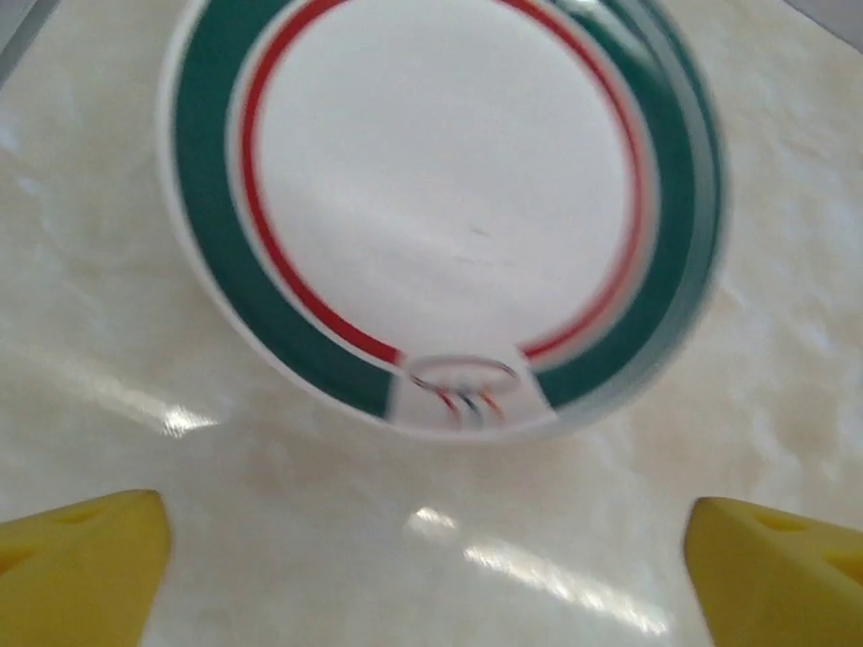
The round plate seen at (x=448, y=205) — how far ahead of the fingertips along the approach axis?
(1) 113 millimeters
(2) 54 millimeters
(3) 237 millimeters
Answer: 1
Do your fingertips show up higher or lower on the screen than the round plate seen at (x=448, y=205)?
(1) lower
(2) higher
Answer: 1
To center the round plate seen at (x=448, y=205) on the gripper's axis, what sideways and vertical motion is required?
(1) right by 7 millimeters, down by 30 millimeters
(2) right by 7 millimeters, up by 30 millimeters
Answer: 2
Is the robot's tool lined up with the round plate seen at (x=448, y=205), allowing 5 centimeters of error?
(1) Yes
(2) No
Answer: 1
